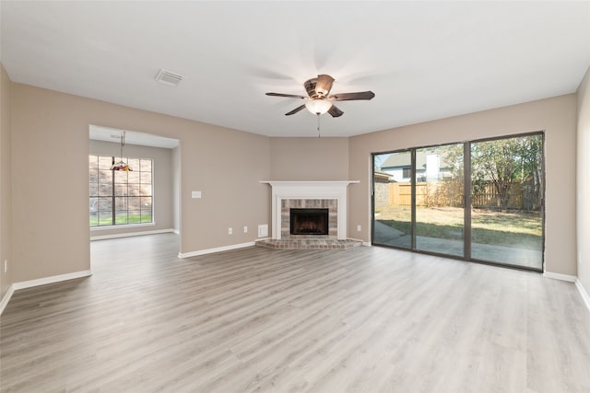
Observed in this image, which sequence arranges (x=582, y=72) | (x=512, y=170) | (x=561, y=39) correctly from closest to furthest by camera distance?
(x=561, y=39)
(x=582, y=72)
(x=512, y=170)

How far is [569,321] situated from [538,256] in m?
1.83

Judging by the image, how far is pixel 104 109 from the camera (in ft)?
12.1

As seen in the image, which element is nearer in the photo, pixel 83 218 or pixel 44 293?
pixel 44 293

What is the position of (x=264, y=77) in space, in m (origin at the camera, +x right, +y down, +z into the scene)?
(-0.36, -1.40, 2.91)

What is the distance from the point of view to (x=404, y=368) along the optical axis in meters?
1.70

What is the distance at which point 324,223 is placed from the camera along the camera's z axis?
6.04 m

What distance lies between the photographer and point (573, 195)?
11.0 feet

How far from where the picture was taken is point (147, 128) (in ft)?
13.5

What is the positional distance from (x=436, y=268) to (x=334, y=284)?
1.87m

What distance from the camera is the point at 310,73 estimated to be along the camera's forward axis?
2756 millimetres

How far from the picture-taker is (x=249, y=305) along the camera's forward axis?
104 inches

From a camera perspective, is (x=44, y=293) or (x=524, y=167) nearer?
(x=44, y=293)

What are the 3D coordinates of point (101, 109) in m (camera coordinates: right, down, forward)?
(-2.86, -1.30, 3.67)

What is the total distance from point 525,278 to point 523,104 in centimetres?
256

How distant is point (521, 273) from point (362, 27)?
414cm

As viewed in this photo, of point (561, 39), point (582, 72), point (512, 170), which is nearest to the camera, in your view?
point (561, 39)

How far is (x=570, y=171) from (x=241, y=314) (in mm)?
4625

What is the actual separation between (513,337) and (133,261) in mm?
5175

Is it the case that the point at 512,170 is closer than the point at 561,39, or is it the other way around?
the point at 561,39

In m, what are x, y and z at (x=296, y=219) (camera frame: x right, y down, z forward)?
(0.03, 0.57, 6.08)

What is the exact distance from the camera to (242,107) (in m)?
3.93

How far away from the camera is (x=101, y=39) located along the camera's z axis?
2188 mm
